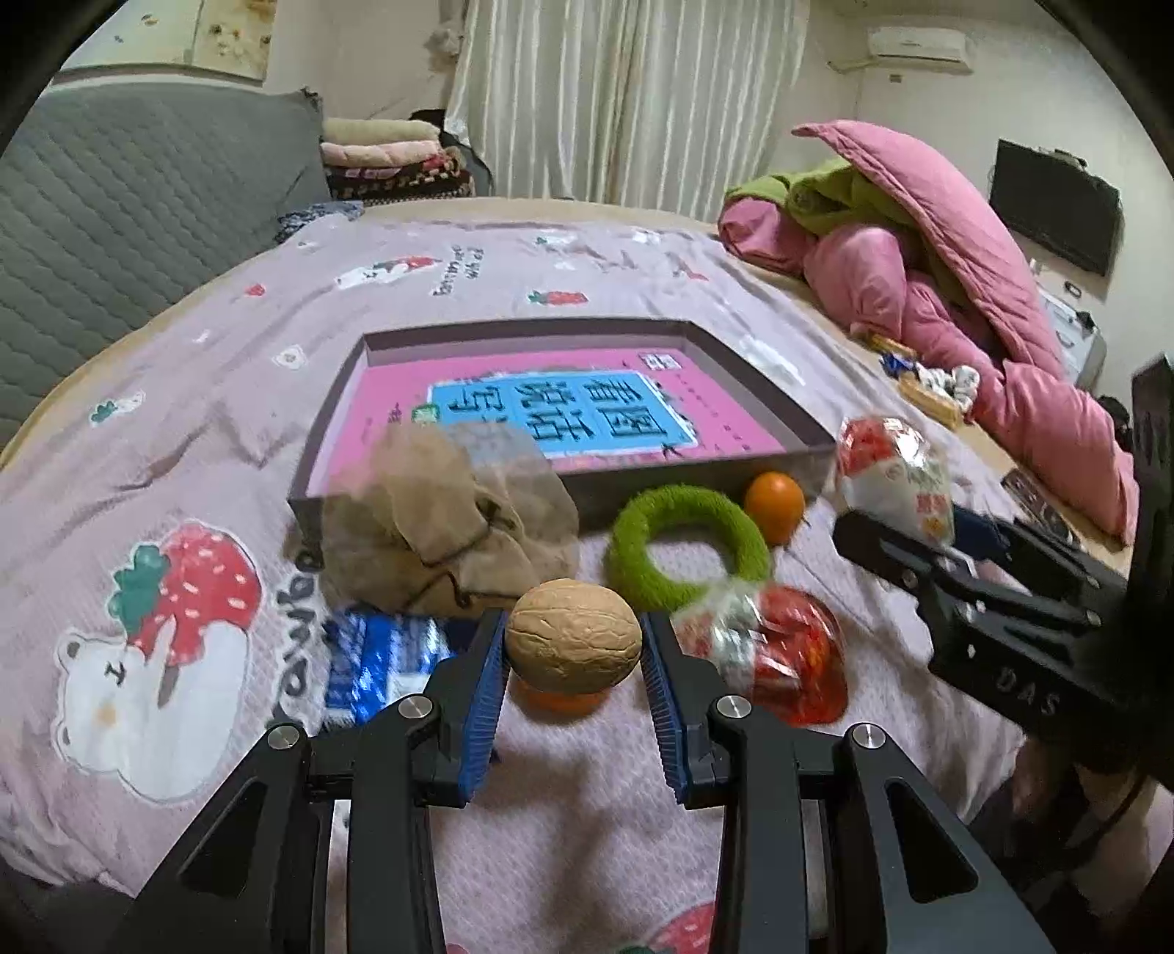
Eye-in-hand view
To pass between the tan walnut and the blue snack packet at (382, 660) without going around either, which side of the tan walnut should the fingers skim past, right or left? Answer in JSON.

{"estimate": "left"}

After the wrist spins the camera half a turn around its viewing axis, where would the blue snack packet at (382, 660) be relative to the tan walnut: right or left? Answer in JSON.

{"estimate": "right"}

